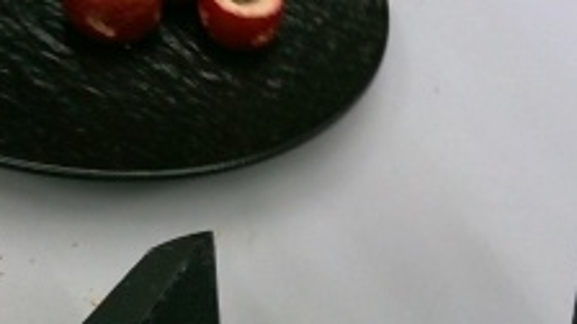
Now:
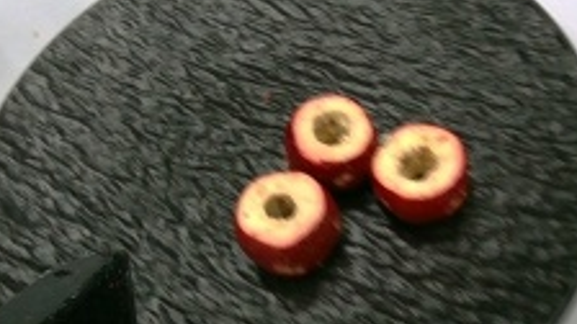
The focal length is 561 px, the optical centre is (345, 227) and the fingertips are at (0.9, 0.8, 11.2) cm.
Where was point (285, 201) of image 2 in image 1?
out of view
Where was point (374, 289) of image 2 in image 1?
[170, 77]
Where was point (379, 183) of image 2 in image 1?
out of view
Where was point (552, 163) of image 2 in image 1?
[342, 45]
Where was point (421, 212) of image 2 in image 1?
[233, 29]
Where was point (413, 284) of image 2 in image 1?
[204, 85]
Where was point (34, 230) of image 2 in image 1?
out of view
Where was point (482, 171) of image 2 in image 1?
[289, 34]
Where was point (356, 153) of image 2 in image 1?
out of view
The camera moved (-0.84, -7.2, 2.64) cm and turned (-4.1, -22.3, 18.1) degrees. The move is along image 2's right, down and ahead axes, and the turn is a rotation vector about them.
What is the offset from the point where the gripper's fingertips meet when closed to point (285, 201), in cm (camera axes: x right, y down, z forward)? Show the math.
Match in image 1: out of view, so can't triangulate
Depth by eye ≈ 16.7 cm
Right of the camera = (x − centre x) × depth ÷ focal length = (285 − 345) × 16.7 ÷ 561 = -1.8 cm
Down from the camera = (y − centre y) × depth ÷ focal length = (201 − 227) × 16.7 ÷ 561 = -0.8 cm
From the fingertips = (right, down, depth) − fingertips = (-1.8, -0.8, 16.7) − (0.9, 0.8, 11.2) = (-2.7, -1.6, 5.5) cm
Would closing now pinch that exact spot? no
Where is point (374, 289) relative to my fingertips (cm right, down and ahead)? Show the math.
Match in image 1: (170, 77)
Lens distortion: small
With the camera's turn undone = (170, 77) rotated by (4.1, 22.3, -18.1) degrees = (347, 69)
Shift in y = 69 − 289 = -220 px
Pixels from centre = 69 − 227 = -158 px
Depth = (focal length × move down − pixels from centre × move ahead) ÷ shift = (561 × (-7.2) − (-158) × 2.64) ÷ (-220) = (-4039.2 − (-417.12)) ÷ (-220) = -3622.08 ÷ (-220) = 16.5 cm
Right of the camera = (x − centre x) × depth ÷ focal length = (374 − 345) × 16.5 ÷ 561 = 0.9 cm
Down from the camera = (y − centre y) × depth ÷ focal length = (289 − 227) × 16.5 ÷ 561 = 1.8 cm
From the fingertips = (right, down, depth) − fingertips = (0.9, 1.8, 16.5) − (0.9, 0.8, 11.2) = (0.0, 1.0, 5.3) cm
Would closing now pinch that exact spot? no
